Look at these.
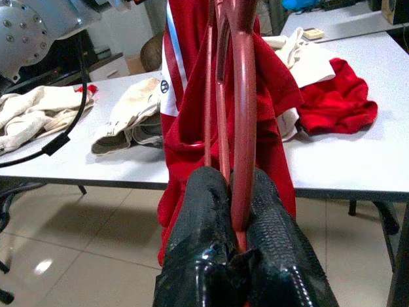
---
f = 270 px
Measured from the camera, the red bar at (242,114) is 5.8 centimetres away.
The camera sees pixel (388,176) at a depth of 30.9 centimetres.
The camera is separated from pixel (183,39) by 24.7 centimetres.
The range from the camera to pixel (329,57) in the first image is 44.3 centimetres.
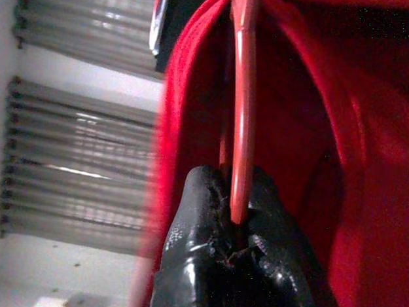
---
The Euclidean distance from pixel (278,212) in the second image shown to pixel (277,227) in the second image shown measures 0.4 centimetres.
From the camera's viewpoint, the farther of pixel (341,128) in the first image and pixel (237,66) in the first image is pixel (341,128) in the first image.
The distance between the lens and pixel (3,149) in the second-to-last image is 68.5 centimetres.
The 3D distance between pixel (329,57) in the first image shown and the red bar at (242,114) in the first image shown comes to 46.3 centimetres.
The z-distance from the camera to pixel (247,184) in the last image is 6.5 centimetres.
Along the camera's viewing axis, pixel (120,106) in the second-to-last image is 71.1 centimetres out.
